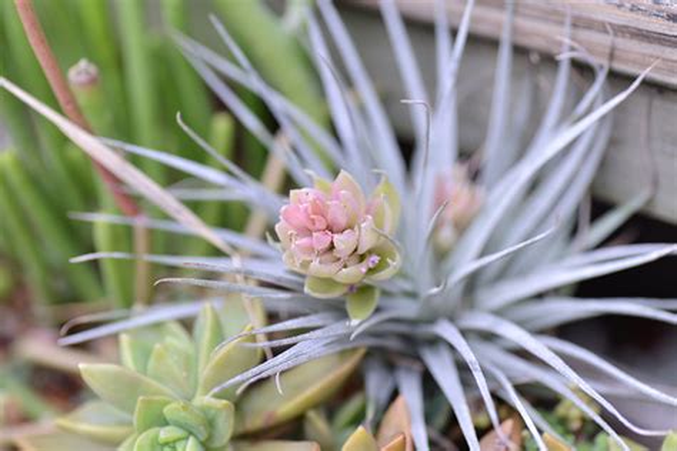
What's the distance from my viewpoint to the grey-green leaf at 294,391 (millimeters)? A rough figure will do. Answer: 373
